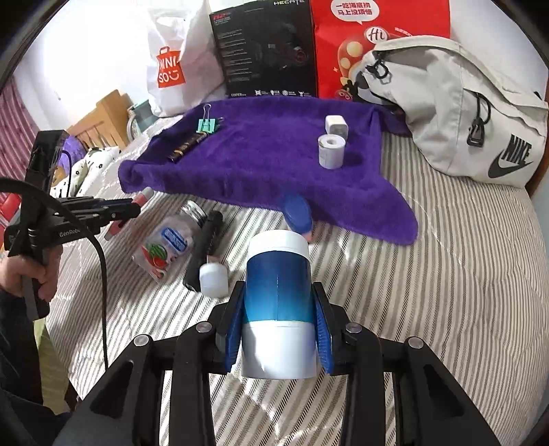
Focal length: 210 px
Query: If this scene were split into depth-ordered layers for compositing, would the layer for the blue lid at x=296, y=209 sit below the layer for the blue-and-white cylinder at x=279, y=333?
Result: yes
Query: Suppose the lens is sharp at the distance of the blue-and-white cylinder at x=279, y=333. Is the blue lid blurry from being in front of the focus or behind the focus?
Result: behind the focus
